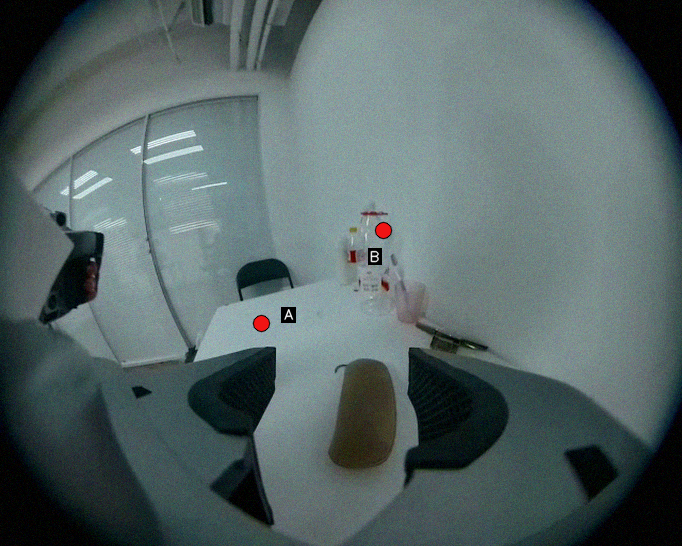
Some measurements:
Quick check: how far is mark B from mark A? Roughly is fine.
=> 18 inches
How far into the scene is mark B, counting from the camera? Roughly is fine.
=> 16 inches
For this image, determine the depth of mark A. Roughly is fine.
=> 18 inches
